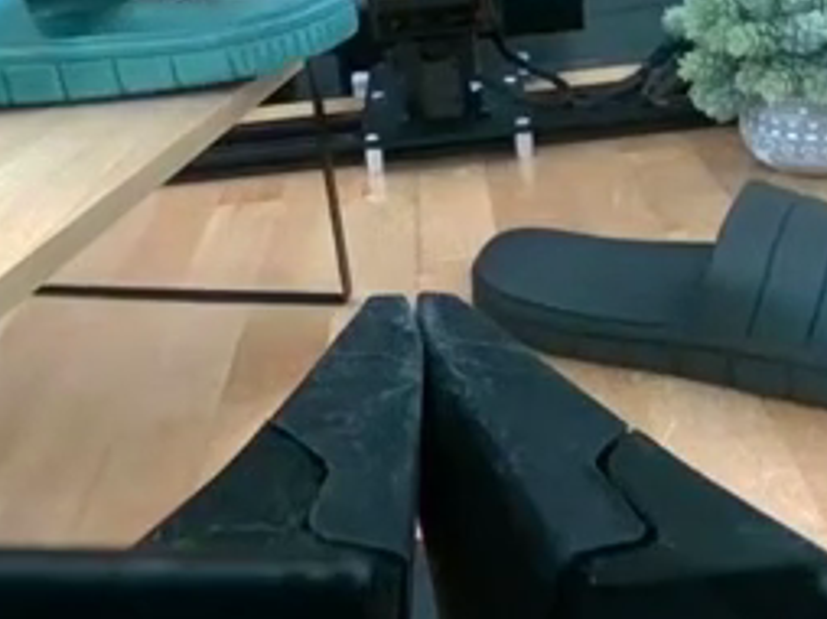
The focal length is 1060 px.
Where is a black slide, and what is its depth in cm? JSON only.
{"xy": [783, 311], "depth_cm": 42.4}
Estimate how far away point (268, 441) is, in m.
0.071
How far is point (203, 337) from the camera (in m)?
0.559
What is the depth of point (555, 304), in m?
0.482
